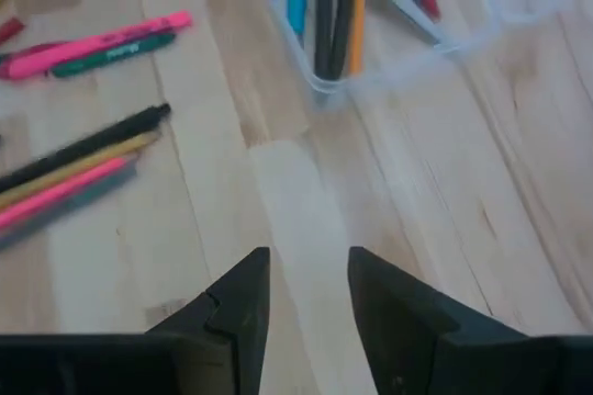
<question>If you numbered the yellow pencil located at column 6, row 199 and the black pencil located at column 142, row 122 from right to left, which would get number 1: the black pencil located at column 142, row 122 or the yellow pencil located at column 6, row 199?
a) the black pencil
b) the yellow pencil</question>
<answer>a) the black pencil</answer>
<question>If a robot mixed up left and right and fetched what it thought was the left one of the orange pencil located at column 355, row 47 and the yellow pencil located at column 6, row 199 in this image, which would it bring, the yellow pencil located at column 6, row 199 or the orange pencil located at column 355, row 47?
a) the yellow pencil
b) the orange pencil</question>
<answer>b) the orange pencil</answer>
<question>If the two objects switched spots, which would shift right in the camera's view, the orange pencil located at column 355, row 47 or the black pencil located at column 142, row 122?
a) the orange pencil
b) the black pencil</question>
<answer>b) the black pencil</answer>
<question>Using the usual image convention with the origin at the top-left corner, which has a greater row index: the black pencil located at column 142, row 122 or the orange pencil located at column 355, row 47?
a) the orange pencil
b) the black pencil</question>
<answer>b) the black pencil</answer>
